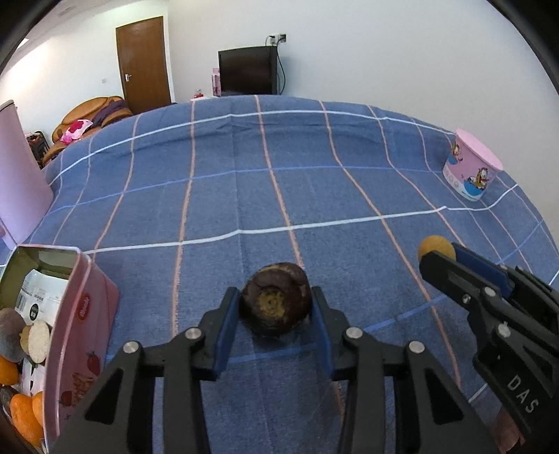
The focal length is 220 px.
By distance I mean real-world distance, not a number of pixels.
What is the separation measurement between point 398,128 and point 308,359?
33.5 centimetres

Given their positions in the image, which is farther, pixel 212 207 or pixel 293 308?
pixel 212 207

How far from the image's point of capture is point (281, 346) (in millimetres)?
112

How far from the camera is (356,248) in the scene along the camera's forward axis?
16.0 cm

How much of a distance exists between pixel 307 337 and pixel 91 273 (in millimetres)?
140

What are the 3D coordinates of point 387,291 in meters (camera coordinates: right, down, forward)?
(0.082, 0.037, 0.135)

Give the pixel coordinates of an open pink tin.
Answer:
[82,325]

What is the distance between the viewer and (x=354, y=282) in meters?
0.140

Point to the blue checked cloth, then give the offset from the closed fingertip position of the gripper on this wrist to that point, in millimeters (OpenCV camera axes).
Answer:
(314, 196), offset (40, -76, 70)

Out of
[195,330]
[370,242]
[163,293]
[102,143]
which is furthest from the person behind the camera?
[102,143]

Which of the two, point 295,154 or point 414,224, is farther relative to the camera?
point 295,154

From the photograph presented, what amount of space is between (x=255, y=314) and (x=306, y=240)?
77 mm

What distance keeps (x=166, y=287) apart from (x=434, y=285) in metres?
0.169

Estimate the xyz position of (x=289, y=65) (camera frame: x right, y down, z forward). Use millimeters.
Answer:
(110, -1206, 1123)

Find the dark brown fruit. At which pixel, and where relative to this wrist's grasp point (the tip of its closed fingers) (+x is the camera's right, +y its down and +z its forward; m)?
[277,303], offset (0.002, -0.003, -0.027)

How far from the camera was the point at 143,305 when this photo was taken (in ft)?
0.400

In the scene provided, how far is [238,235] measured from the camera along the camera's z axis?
0.539ft

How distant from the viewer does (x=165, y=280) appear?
13.6 cm

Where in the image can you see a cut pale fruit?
(37, 341)

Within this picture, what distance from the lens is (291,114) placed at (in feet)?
0.803

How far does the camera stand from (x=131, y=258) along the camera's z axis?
146 millimetres
